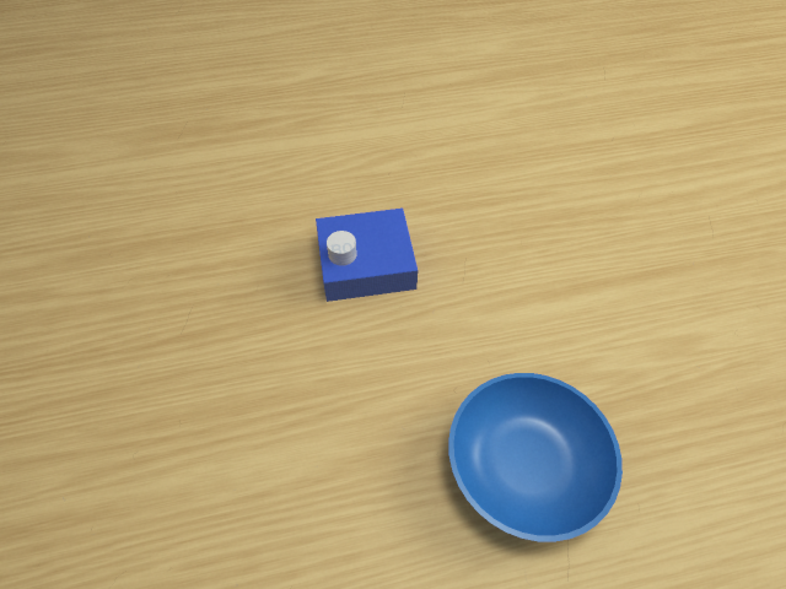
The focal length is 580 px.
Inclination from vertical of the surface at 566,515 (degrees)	49
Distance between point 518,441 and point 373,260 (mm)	154
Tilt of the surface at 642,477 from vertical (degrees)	90
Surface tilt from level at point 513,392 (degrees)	51
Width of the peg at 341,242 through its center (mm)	20
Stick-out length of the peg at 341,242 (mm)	14
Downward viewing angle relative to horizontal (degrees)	56
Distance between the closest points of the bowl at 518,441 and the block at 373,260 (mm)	93
